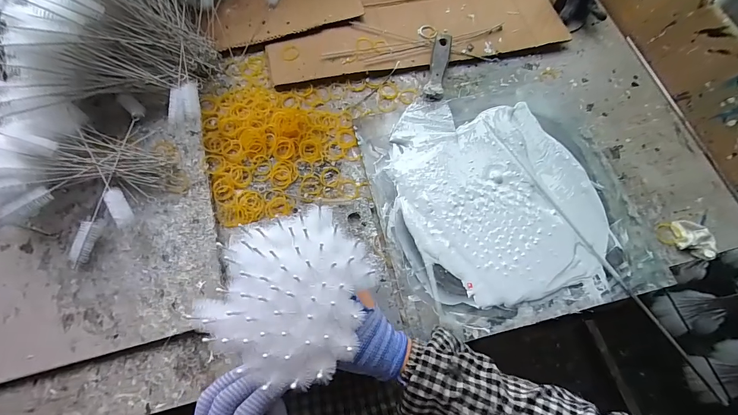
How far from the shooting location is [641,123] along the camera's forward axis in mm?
537

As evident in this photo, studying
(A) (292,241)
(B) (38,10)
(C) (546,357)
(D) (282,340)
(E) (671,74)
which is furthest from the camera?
(C) (546,357)

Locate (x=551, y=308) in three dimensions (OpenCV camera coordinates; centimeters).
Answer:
(22.5, 12.5, 43.6)

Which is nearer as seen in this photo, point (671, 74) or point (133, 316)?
point (133, 316)

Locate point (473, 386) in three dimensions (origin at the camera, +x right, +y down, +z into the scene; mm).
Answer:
(97, 165, 325)

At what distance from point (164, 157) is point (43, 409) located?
0.313 meters

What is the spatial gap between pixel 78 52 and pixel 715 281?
1521 millimetres

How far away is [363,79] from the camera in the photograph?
554 mm

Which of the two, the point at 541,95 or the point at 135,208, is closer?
the point at 135,208

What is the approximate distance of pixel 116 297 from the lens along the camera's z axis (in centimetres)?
42.2

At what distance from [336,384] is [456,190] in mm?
332

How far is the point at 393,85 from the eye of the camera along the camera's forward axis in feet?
1.818

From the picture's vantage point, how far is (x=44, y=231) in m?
0.445

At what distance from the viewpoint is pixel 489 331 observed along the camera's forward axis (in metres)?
0.425

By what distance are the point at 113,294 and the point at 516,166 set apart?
21.54 inches

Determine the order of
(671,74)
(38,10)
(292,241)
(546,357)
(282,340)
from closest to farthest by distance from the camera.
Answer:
(282,340)
(292,241)
(38,10)
(671,74)
(546,357)

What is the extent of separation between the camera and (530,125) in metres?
0.525

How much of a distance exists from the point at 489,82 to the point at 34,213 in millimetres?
662

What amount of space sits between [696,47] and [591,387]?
90.3 centimetres

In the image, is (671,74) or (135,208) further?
(671,74)

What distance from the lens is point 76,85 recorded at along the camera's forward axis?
0.446 meters

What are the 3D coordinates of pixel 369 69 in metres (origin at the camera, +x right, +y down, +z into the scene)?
(0.000, -0.217, 0.553)

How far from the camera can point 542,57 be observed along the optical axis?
0.579 m
